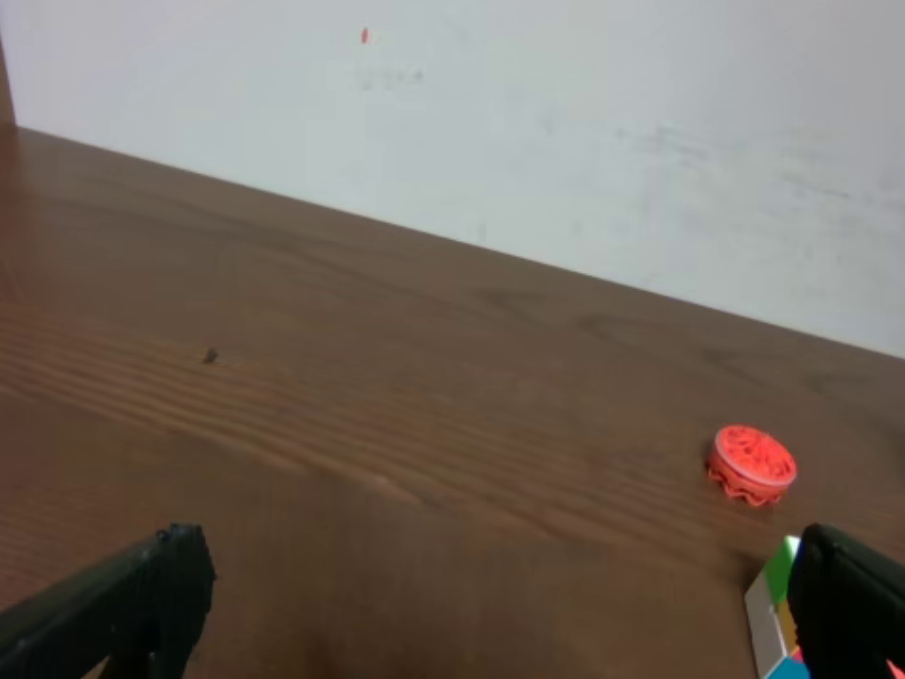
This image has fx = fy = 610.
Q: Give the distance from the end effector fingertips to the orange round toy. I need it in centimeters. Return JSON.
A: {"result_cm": 32.8}
